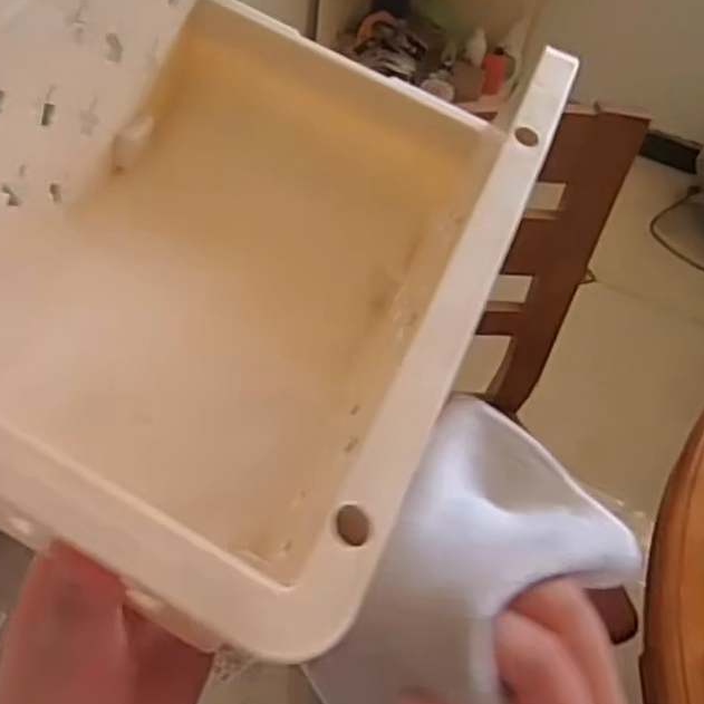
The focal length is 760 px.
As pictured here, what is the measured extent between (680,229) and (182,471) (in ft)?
7.294

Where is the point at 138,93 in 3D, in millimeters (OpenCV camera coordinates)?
(-104, -125, 351)

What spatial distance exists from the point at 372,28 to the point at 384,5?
0.090 m

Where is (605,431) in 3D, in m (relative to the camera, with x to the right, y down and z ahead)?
(0.492, 0.146, 1.562)

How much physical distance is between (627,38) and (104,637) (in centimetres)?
232.7

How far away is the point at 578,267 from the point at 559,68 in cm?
85.9

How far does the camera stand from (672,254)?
89.76 inches

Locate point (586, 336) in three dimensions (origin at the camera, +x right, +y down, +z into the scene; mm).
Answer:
(498, -41, 1674)

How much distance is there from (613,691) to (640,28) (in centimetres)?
225.4

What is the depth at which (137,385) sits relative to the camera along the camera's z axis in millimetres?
312

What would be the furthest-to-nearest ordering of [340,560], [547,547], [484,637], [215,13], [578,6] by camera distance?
[578,6] → [215,13] → [547,547] → [484,637] → [340,560]

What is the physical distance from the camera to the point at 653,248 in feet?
7.567

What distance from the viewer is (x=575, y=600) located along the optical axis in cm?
26.7

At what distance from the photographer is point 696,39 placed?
206.9 cm

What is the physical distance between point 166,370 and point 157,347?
0.036 ft

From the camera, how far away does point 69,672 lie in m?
0.263

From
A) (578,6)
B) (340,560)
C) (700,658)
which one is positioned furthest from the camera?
(578,6)

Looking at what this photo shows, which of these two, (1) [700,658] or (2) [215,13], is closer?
(2) [215,13]

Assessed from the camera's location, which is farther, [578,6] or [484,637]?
[578,6]

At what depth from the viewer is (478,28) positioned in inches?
88.17

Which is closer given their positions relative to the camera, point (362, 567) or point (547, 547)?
point (362, 567)

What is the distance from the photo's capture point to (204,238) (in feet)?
1.120

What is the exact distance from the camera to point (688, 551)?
87.3 centimetres
